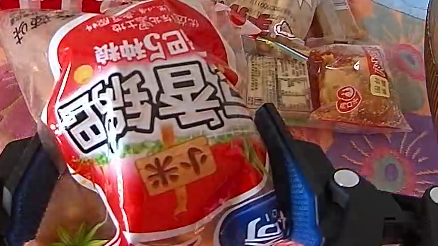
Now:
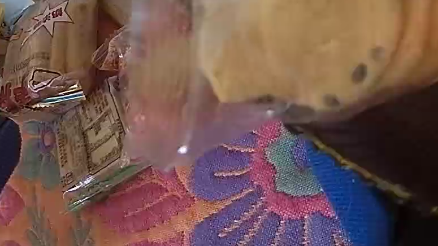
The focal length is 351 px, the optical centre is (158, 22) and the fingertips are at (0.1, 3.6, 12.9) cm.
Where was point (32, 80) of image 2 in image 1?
[279, 25]
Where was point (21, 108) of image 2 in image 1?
[246, 31]
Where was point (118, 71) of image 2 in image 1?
[319, 61]
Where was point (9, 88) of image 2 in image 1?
[244, 12]
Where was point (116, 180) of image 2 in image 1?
[299, 124]
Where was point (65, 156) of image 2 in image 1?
[256, 84]
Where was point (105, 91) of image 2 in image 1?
[304, 65]
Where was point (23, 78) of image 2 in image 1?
[265, 16]
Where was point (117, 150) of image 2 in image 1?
[304, 106]
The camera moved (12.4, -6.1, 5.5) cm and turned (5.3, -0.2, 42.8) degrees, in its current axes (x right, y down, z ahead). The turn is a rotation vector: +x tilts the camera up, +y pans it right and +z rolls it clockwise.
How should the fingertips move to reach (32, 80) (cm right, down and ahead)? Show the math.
Same point in image 1: (279, 25)
Lens distortion: small
Without the rotation = (279, 25) rotated by (-5.3, 0.2, -42.8) degrees = (261, -29)
Shift in x = 261 - 32 = 229 px
Pixels from centre = 261 - 158 = 103 px
Depth = (focal length * move right - pixels from centre * move ahead) / shift = (351 * 12.4 - 103 * 5.5) / 229 = (4352.4 - 566.5) / 229 = 3785.9 / 229 = 16.5 cm
Right of the camera: about -6.3 cm
Down from the camera: about 2.9 cm
From the fingertips = (right, down, depth) - fingertips = (-6.3, 2.9, 16.5) - (0.1, 3.6, 12.9) = (-6.4, -0.7, 3.6) cm
Would the fingertips close on that exact spot? no
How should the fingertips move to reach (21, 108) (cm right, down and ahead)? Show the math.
Same point in image 1: (246, 31)
Lens distortion: large, but it has little effect on this depth
Without the rotation = (246, 31) rotated by (-5.3, 0.2, -42.8) degrees = (241, -2)
Shift in x = 241 - 21 = 220 px
Pixels from centre = 241 - 158 = 83 px
Depth = (focal length * move right - pixels from centre * move ahead) / shift = (351 * 12.4 - 83 * 5.5) / 220 = (4352.4 - 456.5) / 220 = 3895.9 / 220 = 17.7 cm
Right of the camera: about -7.4 cm
Down from the camera: about 4.7 cm
From the fingertips = (right, down, depth) - fingertips = (-7.4, 4.7, 17.7) - (0.1, 3.6, 12.9) = (-7.5, 1.1, 4.8) cm
Would the fingertips close on that exact spot? no
